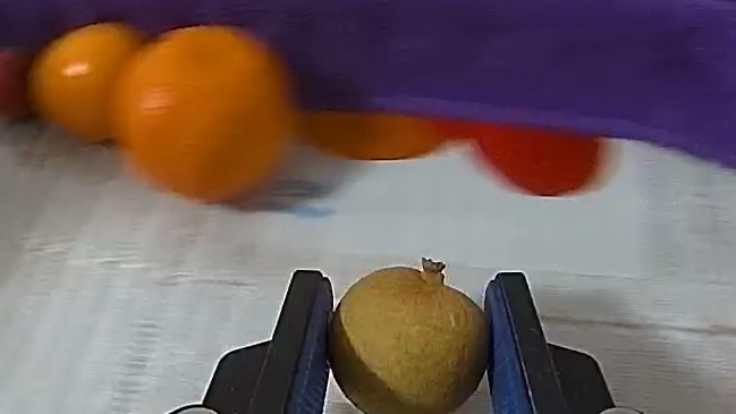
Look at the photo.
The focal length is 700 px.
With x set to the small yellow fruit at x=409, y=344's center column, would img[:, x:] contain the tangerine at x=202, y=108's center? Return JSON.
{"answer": "no"}
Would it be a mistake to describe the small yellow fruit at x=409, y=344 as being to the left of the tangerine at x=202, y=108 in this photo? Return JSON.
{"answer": "yes"}
